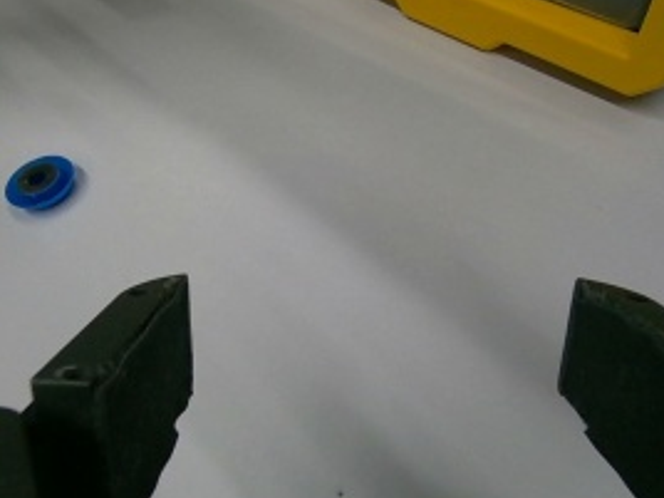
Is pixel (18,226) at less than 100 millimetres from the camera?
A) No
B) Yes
A
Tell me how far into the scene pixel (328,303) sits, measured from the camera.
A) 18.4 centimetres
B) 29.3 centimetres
A
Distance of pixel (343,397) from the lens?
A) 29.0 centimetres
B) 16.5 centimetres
B
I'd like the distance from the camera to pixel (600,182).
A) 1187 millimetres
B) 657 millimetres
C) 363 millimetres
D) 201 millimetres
D
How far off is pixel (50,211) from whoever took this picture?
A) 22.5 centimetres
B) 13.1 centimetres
A
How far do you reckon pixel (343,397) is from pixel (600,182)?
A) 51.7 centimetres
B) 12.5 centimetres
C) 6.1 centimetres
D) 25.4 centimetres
B
